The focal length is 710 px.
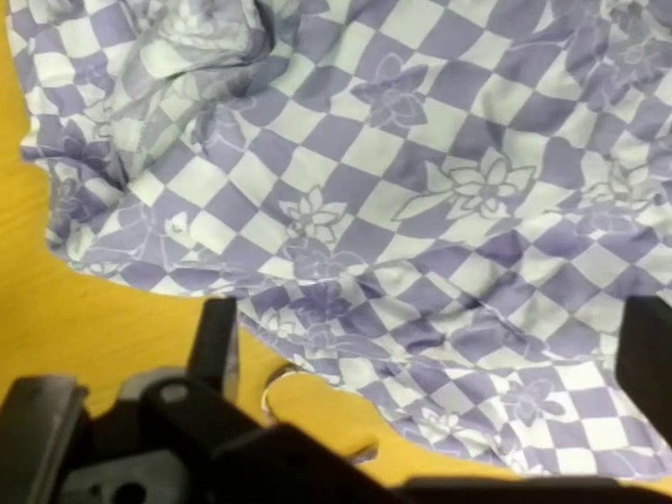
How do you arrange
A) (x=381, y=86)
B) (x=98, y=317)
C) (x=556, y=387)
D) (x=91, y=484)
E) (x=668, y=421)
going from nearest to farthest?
(x=91, y=484)
(x=668, y=421)
(x=381, y=86)
(x=556, y=387)
(x=98, y=317)

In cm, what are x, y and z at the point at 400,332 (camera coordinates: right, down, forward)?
(2.8, 3.5, 30.5)

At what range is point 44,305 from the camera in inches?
14.41

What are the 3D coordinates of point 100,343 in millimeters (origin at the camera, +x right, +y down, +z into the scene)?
(-126, 49, 373)

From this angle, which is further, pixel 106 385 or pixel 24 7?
pixel 106 385

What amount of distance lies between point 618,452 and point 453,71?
19.4cm

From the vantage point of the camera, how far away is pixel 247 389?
1.238 feet

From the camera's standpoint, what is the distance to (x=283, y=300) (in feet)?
1.009

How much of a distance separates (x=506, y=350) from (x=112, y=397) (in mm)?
216

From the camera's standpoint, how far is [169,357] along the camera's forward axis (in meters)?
0.373

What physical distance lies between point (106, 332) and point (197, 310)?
0.053 m

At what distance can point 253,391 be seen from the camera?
0.378 m

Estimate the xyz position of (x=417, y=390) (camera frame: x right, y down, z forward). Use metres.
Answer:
(0.037, 0.063, 0.322)

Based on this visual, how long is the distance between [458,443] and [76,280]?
0.681ft

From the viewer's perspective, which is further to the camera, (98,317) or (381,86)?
(98,317)

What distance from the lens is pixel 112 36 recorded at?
28.0 cm

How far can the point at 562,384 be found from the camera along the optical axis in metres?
0.320

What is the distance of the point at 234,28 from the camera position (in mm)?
273

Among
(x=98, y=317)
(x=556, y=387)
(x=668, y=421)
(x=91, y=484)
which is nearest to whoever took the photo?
(x=91, y=484)

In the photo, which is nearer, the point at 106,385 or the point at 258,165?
the point at 258,165

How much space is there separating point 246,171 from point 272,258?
0.116ft

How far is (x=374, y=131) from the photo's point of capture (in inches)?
10.56

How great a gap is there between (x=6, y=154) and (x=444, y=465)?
0.278 meters
